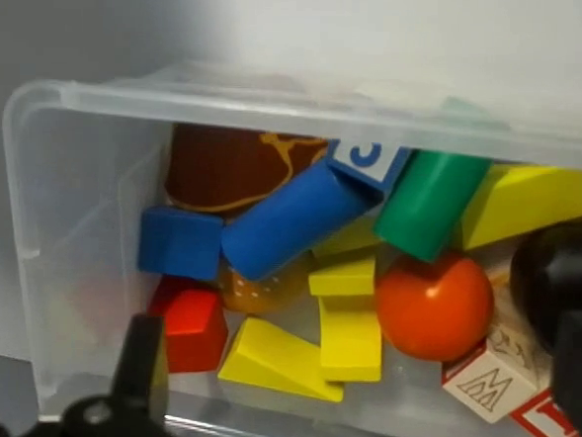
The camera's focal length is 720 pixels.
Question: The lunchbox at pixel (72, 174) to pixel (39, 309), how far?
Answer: Approx. 0.053 meters.

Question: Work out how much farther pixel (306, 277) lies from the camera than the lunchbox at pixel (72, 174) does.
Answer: Approx. 0.083 meters.

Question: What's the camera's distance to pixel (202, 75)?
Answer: Approx. 0.325 meters.

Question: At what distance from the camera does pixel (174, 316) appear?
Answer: Approx. 0.342 meters.

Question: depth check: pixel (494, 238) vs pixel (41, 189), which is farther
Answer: Pixel (494, 238).

